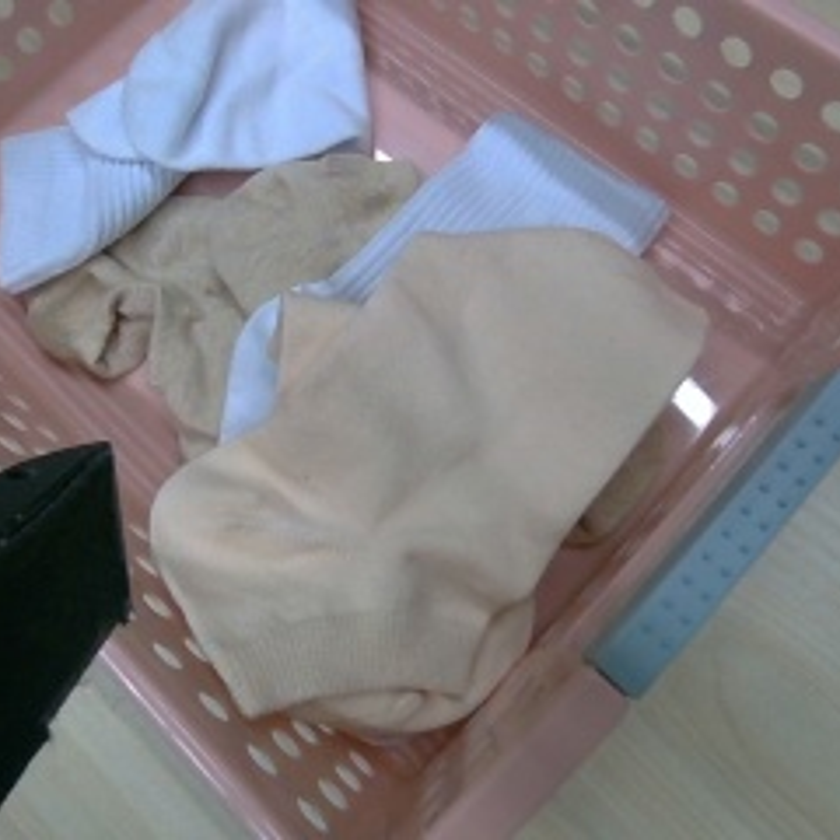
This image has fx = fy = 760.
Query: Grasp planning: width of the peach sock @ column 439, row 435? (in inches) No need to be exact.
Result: About 3 inches
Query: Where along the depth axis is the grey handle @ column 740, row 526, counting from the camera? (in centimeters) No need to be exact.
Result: About 15 centimeters
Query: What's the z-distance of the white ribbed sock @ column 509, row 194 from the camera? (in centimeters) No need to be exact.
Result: About 25 centimeters
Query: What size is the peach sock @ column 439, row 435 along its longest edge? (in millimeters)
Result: About 146 millimeters
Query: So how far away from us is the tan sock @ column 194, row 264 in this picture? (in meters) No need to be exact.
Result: About 0.26 meters
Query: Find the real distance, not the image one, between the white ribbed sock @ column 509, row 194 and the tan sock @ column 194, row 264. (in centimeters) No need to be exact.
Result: About 11 centimeters
